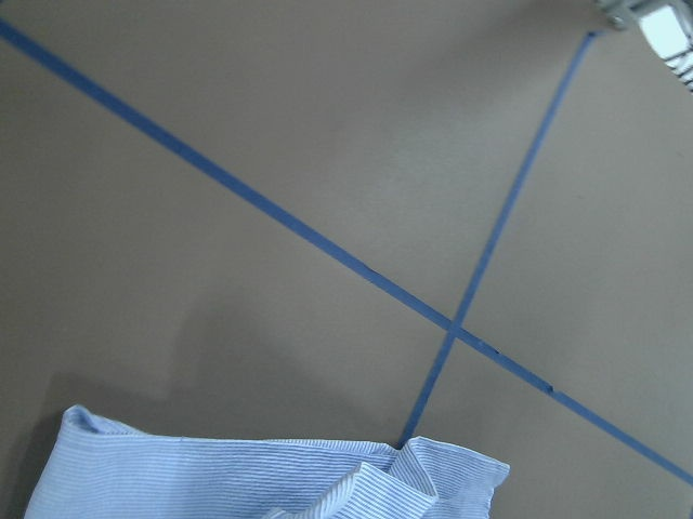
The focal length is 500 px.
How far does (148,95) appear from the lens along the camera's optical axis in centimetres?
33.7

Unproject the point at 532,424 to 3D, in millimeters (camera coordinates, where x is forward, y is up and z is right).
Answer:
(465, -150, 171)

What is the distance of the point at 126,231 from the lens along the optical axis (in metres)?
0.328

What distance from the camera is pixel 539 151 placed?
485 millimetres

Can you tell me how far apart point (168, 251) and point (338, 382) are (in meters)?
0.158

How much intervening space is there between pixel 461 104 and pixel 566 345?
0.823 feet

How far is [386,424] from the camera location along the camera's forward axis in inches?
15.76

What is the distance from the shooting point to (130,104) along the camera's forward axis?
332mm

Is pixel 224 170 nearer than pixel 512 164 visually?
Yes

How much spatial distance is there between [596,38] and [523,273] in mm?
268

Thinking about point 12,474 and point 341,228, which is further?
point 341,228

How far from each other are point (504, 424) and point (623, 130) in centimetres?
33.6

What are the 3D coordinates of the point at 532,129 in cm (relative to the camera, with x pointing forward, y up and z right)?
(48.2, 12.8, 17.7)

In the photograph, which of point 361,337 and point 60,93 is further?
point 361,337

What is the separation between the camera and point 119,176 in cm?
32.7

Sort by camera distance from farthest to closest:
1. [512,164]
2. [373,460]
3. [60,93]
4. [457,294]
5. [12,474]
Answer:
[512,164] > [457,294] > [373,460] > [60,93] > [12,474]

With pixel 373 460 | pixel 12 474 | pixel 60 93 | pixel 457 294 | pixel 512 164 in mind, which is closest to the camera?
pixel 12 474

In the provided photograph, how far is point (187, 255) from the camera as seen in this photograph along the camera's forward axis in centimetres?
34.3

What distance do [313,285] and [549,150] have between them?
0.279 metres

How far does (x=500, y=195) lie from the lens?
46.1 centimetres

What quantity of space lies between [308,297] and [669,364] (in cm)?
43.1

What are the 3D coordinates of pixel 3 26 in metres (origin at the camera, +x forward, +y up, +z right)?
(0.304, 0.144, -0.209)

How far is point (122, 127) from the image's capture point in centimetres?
33.0
